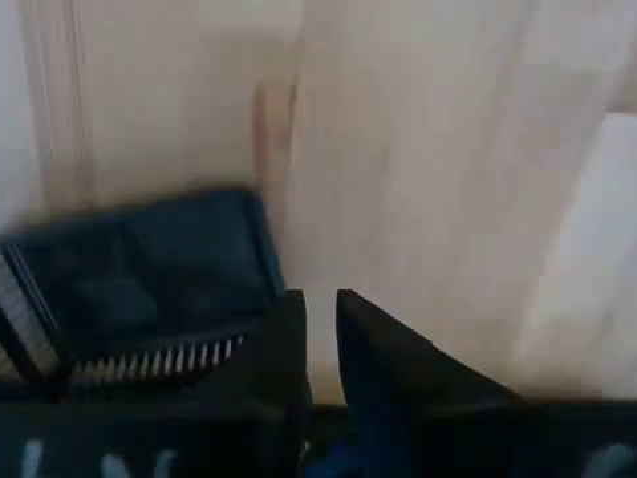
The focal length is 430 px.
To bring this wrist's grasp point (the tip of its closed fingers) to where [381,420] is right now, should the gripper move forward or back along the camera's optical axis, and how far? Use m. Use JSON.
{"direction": "back", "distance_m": 0.034}

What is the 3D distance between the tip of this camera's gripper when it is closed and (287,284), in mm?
122

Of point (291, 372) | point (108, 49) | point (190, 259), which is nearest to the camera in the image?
point (291, 372)

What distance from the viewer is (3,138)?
0.194m

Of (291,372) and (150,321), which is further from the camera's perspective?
(150,321)

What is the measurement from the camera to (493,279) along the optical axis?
232 millimetres

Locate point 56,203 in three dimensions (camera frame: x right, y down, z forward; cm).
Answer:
(-13.5, -1.8, 20.7)

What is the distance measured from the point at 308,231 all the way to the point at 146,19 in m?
0.122

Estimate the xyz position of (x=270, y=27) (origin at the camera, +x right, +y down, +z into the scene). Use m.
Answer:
(-0.021, -0.091, 0.181)

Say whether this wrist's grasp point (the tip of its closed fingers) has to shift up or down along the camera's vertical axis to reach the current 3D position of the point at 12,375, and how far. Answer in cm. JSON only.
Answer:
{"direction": "down", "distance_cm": 5.4}

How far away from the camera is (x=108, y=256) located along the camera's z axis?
0.687 ft

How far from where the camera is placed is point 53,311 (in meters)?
0.217

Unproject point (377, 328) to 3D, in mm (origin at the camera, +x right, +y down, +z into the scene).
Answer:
(11, 17, 81)

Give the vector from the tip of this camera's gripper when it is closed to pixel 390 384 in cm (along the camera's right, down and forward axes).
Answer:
(1.0, 0.5, -3.9)

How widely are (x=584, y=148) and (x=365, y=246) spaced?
0.110 meters

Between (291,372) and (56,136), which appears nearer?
(291,372)

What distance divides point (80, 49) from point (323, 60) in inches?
4.30

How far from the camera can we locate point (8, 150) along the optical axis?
0.196 meters

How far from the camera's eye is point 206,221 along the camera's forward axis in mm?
205

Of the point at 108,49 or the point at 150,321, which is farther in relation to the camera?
the point at 150,321

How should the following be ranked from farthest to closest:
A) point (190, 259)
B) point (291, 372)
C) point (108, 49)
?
point (190, 259)
point (108, 49)
point (291, 372)

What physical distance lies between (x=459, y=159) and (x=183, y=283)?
15.1 cm

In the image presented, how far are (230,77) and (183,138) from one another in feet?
0.119

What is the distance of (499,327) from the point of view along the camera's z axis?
0.244 meters

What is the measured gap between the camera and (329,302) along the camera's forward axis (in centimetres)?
23.6

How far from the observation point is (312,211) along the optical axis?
21.5 centimetres

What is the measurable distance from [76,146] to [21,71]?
0.040 metres
